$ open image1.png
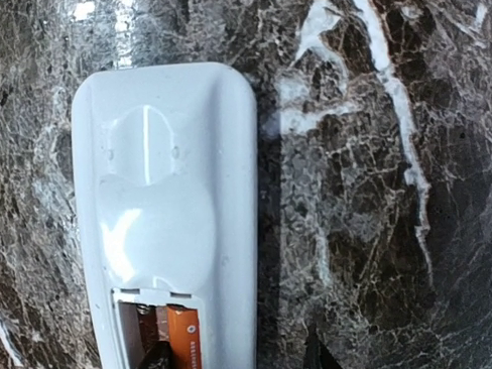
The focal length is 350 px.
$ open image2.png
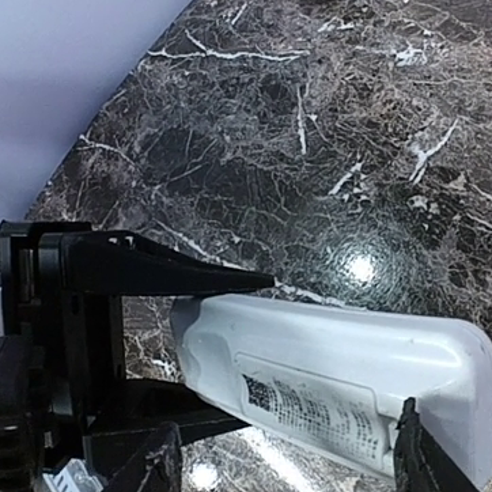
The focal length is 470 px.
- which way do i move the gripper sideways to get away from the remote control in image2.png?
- Left.
